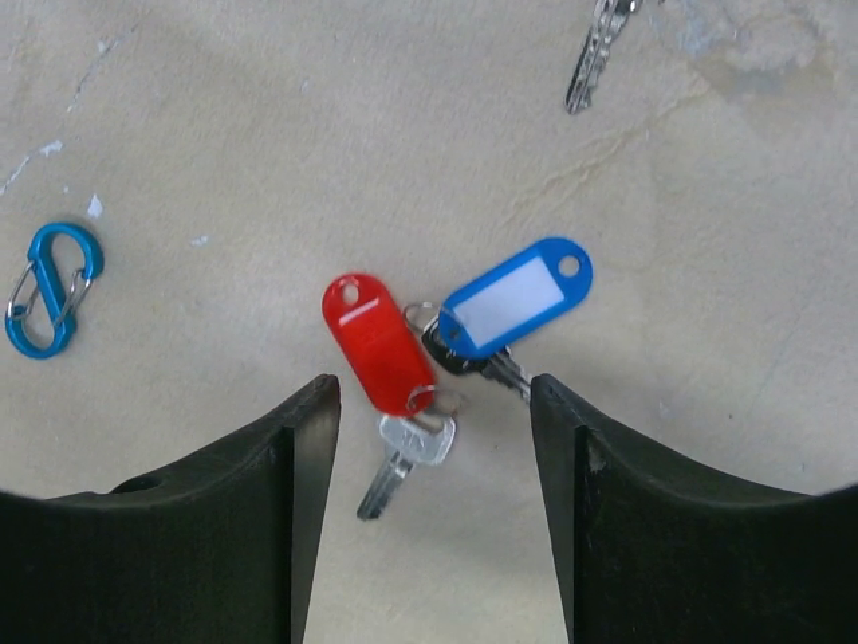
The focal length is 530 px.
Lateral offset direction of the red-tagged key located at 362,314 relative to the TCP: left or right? left
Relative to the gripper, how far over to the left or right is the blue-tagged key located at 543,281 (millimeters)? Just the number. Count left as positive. -32
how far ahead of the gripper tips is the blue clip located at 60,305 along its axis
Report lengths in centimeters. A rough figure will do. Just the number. 4
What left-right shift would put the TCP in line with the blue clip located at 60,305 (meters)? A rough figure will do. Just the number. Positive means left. 0.13
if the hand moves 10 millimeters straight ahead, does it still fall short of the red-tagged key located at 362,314 Yes.
